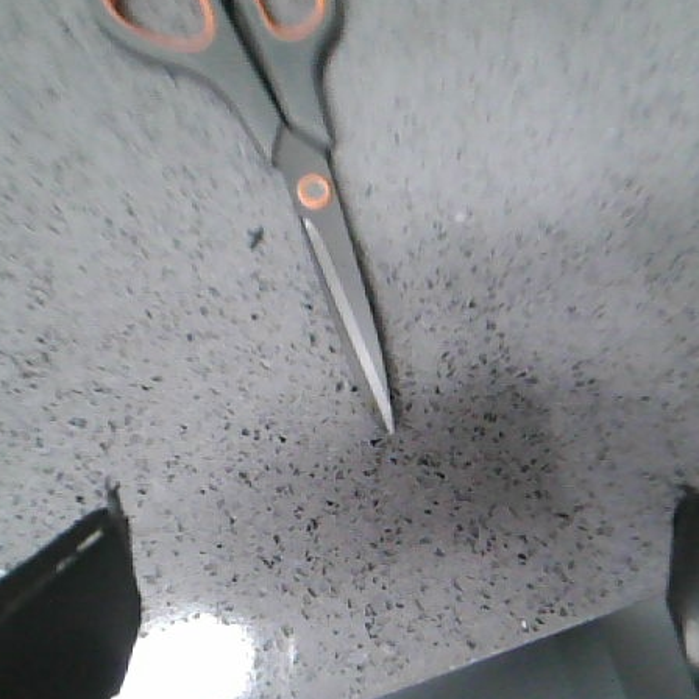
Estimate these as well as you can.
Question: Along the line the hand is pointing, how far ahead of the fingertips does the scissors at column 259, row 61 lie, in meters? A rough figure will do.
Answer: I'd say 0.18 m.

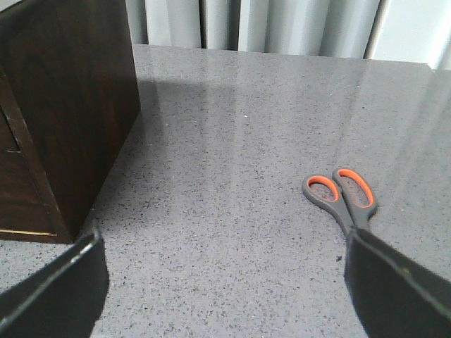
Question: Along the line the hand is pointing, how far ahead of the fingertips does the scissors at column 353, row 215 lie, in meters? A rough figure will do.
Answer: I'd say 0.22 m.

